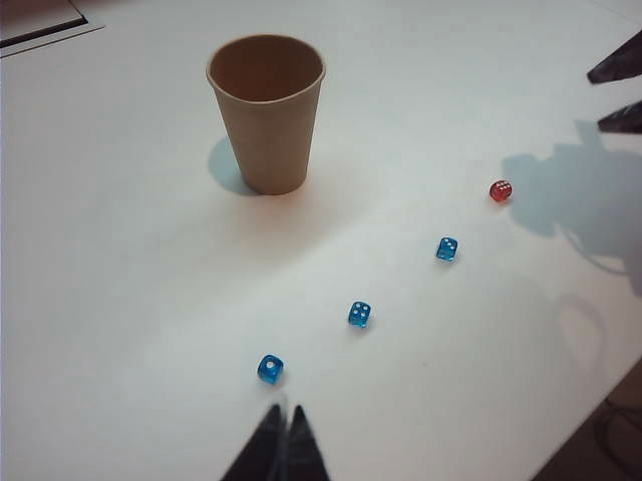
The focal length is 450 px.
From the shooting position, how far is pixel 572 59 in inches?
18.99

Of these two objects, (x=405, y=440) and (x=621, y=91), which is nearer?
(x=405, y=440)

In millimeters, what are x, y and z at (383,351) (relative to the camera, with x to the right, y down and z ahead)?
(33, 67, 277)

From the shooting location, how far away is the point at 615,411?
26.1 centimetres

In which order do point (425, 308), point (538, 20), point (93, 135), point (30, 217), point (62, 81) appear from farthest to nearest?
point (538, 20) > point (62, 81) > point (93, 135) > point (30, 217) > point (425, 308)

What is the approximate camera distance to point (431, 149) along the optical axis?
38.7 centimetres

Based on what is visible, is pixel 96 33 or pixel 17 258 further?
pixel 96 33

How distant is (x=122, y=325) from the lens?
10.96 inches

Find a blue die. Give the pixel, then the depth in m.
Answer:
(268, 369), 0.256 m

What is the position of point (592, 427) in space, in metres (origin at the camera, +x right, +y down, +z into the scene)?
(0.147, 0.104, 0.255)

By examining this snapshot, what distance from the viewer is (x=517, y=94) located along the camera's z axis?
0.440m

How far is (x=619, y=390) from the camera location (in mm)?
269

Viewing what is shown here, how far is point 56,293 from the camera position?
28.9 centimetres

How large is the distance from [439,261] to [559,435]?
125 millimetres

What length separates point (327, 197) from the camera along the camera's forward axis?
0.349 m

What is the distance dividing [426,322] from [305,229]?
10.7cm

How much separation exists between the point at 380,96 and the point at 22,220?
30.9 centimetres

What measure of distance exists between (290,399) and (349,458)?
0.044 metres
